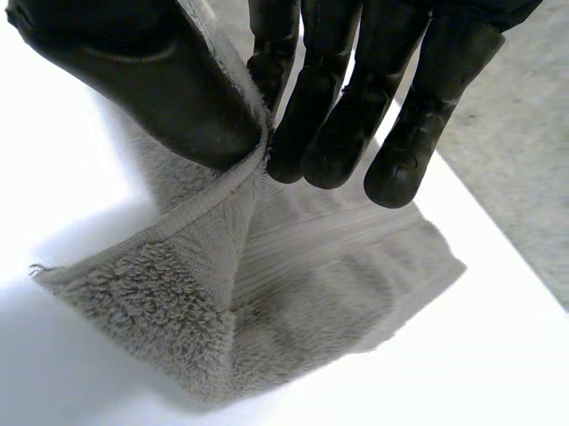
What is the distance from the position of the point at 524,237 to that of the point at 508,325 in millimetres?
174

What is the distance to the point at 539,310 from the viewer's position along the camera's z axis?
0.54 meters

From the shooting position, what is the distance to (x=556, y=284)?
1.860 feet

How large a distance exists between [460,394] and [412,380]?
7.1 cm

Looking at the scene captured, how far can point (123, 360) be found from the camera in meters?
0.25

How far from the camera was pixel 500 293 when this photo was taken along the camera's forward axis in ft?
1.66

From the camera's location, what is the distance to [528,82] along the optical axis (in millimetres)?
530

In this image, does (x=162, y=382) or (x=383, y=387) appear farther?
(x=383, y=387)

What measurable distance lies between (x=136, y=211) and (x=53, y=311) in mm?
95

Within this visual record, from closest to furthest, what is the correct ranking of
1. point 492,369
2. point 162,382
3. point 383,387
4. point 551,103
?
point 162,382 < point 383,387 < point 492,369 < point 551,103

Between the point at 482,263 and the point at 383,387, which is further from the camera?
the point at 482,263

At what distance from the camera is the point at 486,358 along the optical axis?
0.43m

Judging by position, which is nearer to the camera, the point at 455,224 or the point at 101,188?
the point at 101,188

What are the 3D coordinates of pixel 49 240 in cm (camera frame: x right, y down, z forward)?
(-17.0, 2.2, 25.4)

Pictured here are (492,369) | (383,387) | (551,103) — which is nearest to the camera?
(383,387)

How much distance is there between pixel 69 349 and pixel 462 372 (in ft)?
1.32

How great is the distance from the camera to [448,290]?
1.484ft

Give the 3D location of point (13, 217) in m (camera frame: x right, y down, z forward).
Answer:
(-0.192, 0.006, 0.249)

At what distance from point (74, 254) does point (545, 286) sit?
2.221 ft

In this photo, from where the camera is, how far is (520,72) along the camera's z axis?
1.746 ft

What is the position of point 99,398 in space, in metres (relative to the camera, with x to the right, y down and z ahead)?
(-0.122, 0.126, 0.232)

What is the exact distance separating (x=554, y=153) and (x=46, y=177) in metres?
0.66

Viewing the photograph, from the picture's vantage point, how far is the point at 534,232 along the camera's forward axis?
0.57 m
